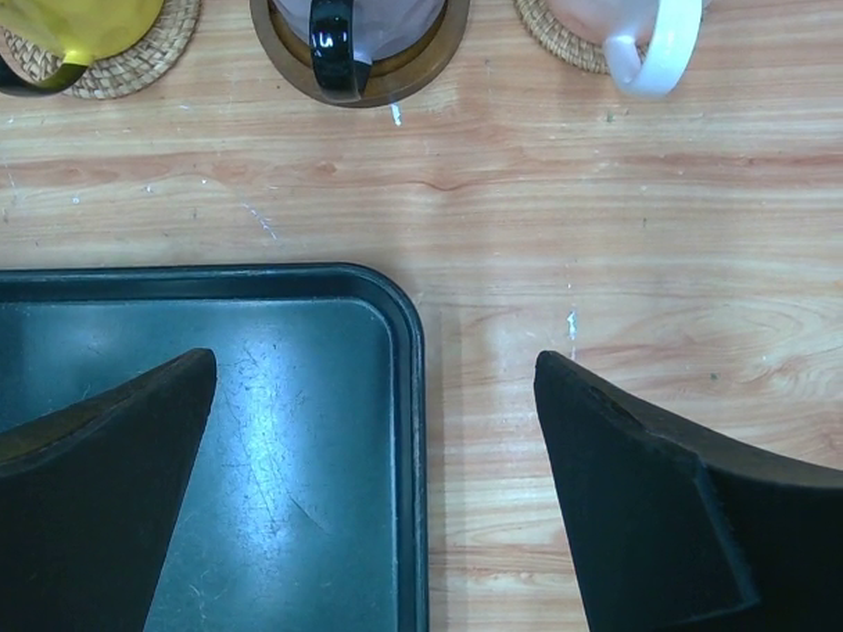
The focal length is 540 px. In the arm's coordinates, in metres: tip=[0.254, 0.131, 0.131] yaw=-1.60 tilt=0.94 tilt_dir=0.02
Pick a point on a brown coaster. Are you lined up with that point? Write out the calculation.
Brown coaster: pixel (404, 74)
Where the gripper would land if lowered straight down: (395, 352)
Gap right in the image ≈ 0.004 m
Gap up in the image ≈ 0.134 m
Image right, in the arm's axes = (cos(yaw), sin(yaw)) = (cos(-1.60), sin(-1.60)) = (-0.029, -1.000)
Image up, in the arm's axes = (-sin(yaw), cos(yaw)) = (1.000, -0.029)
Move = gap right · image right + gap up · image up = 0.004 · (-0.029, -1.000) + 0.134 · (1.000, -0.029) = (0.134, -0.008) m
Target = tip + move = (0.254, 0.131) + (0.134, -0.008) = (0.388, 0.123) m
Distance to move = √(0.134² + (-0.008)²) = 0.134 m
Lined up (within 0.02 m)? 0.134 ≥ 0.02, so no
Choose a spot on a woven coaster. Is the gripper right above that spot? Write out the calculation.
Woven coaster: pixel (124, 74)
Where the gripper would land if lowered straight down: (395, 352)
Gap right in the image ≈ -0.140 m
Gap up in the image ≈ 0.141 m
Image right, in the arm's axes = (cos(yaw), sin(yaw)) = (cos(-1.60), sin(-1.60)) = (-0.029, -1.000)
Image up, in the arm's axes = (-sin(yaw), cos(yaw)) = (1.000, -0.029)
Move = gap right · image right + gap up · image up = -0.140 · (-0.029, -1.000) + 0.141 · (1.000, -0.029) = (0.145, 0.136) m
Target = tip + move = (0.254, 0.131) + (0.145, 0.136) = (0.399, 0.267) m
Distance to move = √(0.145² + 0.136²) = 0.199 m
Lined up (within 0.02 m)? 0.199 ≥ 0.02, so no
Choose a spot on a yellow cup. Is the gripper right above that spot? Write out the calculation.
Yellow cup: pixel (86, 14)
Where the gripper would land if lowered straight down: (395, 352)
Gap right in the image ≈ -0.133 m
Gap up in the image ≈ 0.147 m
Image right, in the arm's axes = (cos(yaw), sin(yaw)) = (cos(-1.60), sin(-1.60)) = (-0.029, -1.000)
Image up, in the arm's axes = (-sin(yaw), cos(yaw)) = (1.000, -0.029)
Move = gap right · image right + gap up · image up = -0.133 · (-0.029, -1.000) + 0.147 · (1.000, -0.029) = (0.151, 0.129) m
Target = tip + move = (0.254, 0.131) + (0.151, 0.129) = (0.405, 0.260) m
Distance to move = √(0.151² + 0.129²) = 0.199 m
Lined up (within 0.02 m)? 0.199 ≥ 0.02, so no
